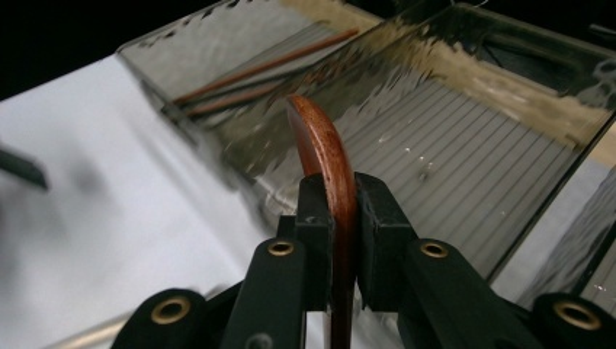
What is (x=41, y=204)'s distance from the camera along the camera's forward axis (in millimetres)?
281

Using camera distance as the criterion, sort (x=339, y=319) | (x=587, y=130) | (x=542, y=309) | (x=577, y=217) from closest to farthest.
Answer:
(x=542, y=309)
(x=339, y=319)
(x=577, y=217)
(x=587, y=130)

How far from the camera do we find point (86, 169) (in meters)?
0.301

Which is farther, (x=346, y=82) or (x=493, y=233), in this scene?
(x=346, y=82)

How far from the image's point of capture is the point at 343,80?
27.0 cm

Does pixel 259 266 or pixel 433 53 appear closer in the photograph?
pixel 259 266

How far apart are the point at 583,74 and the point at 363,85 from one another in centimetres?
17.1

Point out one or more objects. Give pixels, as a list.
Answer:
- spoon [324,149]

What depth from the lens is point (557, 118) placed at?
273 millimetres

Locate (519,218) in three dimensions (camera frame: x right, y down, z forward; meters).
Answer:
(0.157, 0.032, 0.231)

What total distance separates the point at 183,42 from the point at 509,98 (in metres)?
0.324

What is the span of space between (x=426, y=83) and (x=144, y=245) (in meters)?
0.312

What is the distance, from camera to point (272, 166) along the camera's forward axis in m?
0.273

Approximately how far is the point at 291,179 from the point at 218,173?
6.2cm

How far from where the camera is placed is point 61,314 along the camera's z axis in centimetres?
22.1

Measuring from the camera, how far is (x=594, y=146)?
25.0 centimetres

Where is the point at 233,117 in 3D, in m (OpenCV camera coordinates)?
(-0.051, -0.040, 0.217)

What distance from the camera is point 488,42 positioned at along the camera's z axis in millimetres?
286
